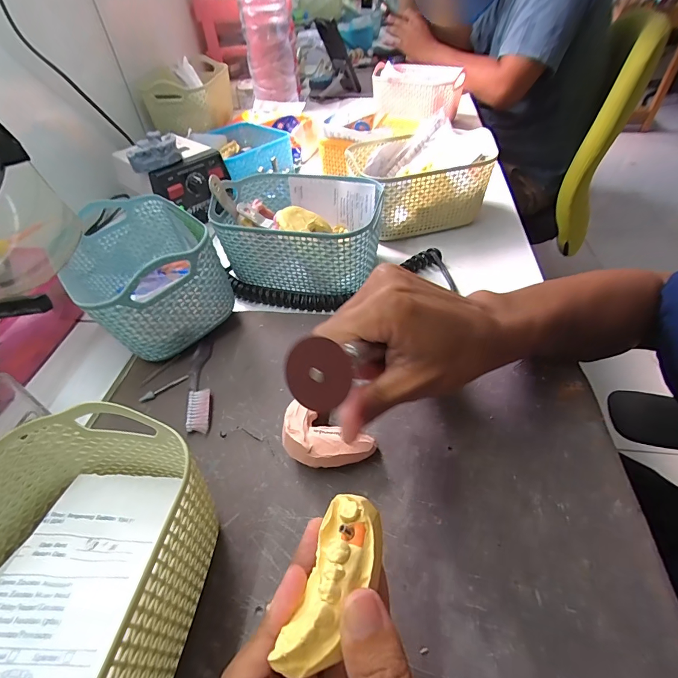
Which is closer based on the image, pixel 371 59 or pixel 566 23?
pixel 566 23

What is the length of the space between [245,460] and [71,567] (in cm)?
11.0

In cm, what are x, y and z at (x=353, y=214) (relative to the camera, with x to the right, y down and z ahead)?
(1.6, -14.0, 42.3)

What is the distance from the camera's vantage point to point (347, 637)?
132 millimetres

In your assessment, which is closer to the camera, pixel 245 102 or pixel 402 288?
pixel 402 288

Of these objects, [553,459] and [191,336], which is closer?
[553,459]

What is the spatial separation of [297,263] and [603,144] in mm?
1039

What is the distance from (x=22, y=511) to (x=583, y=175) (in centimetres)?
127.0

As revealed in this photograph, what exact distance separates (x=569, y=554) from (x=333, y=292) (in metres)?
0.276

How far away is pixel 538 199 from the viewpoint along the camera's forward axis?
109.1cm

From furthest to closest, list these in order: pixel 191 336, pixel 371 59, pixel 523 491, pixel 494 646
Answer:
pixel 371 59 → pixel 191 336 → pixel 523 491 → pixel 494 646

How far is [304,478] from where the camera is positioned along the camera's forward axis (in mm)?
263

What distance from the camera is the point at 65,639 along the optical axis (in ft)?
0.545

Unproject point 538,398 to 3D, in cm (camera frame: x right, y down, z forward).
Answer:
(15.8, 4.7, 29.8)

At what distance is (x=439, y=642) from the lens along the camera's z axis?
19.6 cm

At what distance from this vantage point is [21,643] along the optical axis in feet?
0.545

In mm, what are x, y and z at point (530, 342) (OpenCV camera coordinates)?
(129, 3, 253)

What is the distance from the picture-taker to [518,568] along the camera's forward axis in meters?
0.217

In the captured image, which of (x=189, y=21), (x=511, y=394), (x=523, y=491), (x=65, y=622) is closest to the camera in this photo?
(x=65, y=622)

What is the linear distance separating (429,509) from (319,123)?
3.050 feet

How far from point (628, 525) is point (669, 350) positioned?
0.169m

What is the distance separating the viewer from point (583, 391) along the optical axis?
299 millimetres

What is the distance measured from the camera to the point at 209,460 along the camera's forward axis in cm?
27.5
